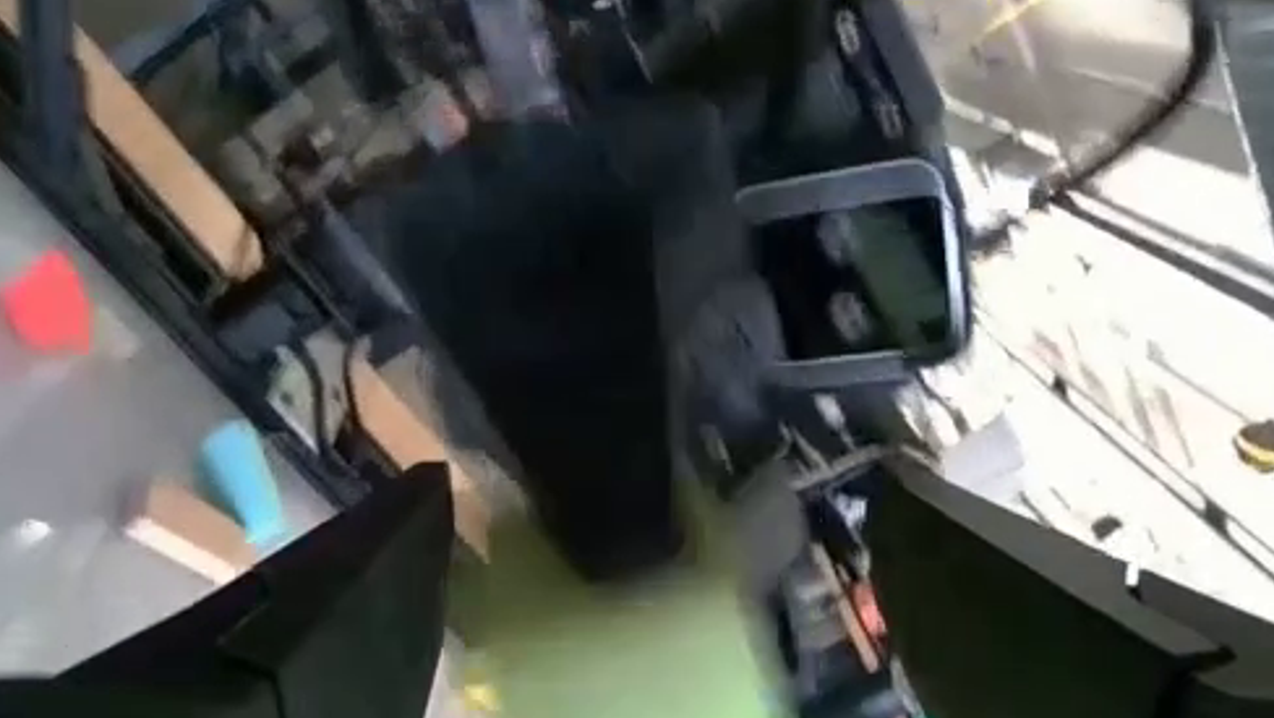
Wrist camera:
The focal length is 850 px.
gripper opening for the red block (cm)	3.7
the red block camera distance (cm)	39.4
